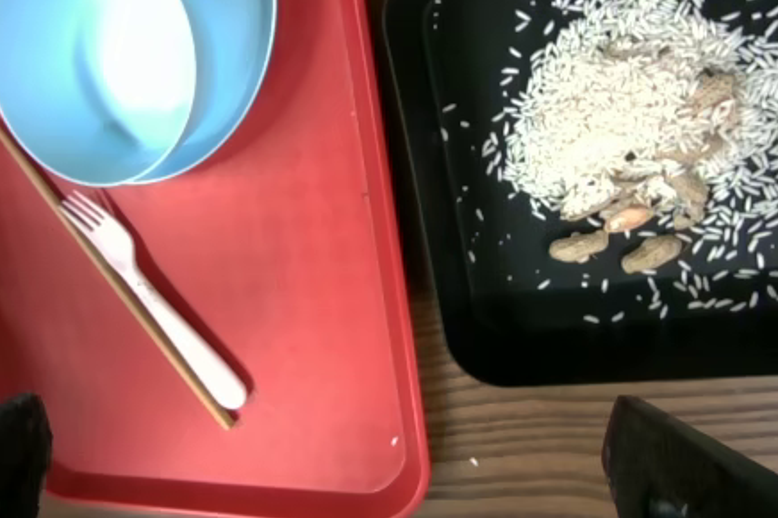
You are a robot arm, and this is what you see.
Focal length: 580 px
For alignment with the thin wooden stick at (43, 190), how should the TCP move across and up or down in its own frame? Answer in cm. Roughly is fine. 17 cm to the left; 6 cm down
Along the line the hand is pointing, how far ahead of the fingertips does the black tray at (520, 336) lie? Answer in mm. Roughly 161 mm
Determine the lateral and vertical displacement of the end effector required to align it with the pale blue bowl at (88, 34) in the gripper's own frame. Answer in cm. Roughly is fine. 13 cm to the left; 3 cm up
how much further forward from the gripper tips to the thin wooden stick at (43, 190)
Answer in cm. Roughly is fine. Roughly 25 cm
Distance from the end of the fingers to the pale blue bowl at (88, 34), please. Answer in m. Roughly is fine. Roughly 0.29 m
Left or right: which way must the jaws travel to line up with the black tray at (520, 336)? Right
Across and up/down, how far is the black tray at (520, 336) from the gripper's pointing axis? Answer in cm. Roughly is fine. 9 cm to the right; 10 cm down
